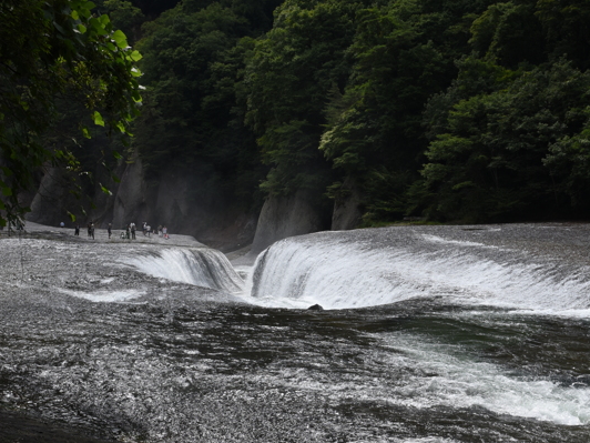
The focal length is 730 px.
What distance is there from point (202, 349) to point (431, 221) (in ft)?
82.6

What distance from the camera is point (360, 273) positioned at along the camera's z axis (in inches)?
730

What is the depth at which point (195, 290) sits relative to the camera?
16.0 metres

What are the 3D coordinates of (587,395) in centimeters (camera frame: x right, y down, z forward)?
(324, 194, 814)

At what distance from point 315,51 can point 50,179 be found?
32074 mm

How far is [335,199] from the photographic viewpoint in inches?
1630

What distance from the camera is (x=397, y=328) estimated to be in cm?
1168

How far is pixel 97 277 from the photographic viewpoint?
57.5 ft

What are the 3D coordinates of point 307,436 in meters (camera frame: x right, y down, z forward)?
(0.13, 2.15, 7.18)

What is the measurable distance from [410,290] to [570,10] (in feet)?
72.0

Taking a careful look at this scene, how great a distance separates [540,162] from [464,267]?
1629cm

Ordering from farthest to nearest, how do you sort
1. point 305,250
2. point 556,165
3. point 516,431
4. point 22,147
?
point 556,165, point 305,250, point 516,431, point 22,147

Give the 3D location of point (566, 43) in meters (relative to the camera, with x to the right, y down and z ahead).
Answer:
(12.04, -7.86, 33.45)

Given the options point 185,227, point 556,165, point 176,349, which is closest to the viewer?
point 176,349

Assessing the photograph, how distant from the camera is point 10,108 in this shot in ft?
13.9

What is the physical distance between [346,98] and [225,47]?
70.0 ft

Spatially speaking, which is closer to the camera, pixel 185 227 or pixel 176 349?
pixel 176 349

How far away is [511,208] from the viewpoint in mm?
32127

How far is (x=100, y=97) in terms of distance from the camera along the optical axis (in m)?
4.67

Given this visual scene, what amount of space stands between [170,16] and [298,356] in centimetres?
5924

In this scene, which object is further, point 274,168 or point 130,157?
point 130,157

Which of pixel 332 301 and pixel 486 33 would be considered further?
pixel 486 33

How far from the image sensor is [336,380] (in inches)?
352
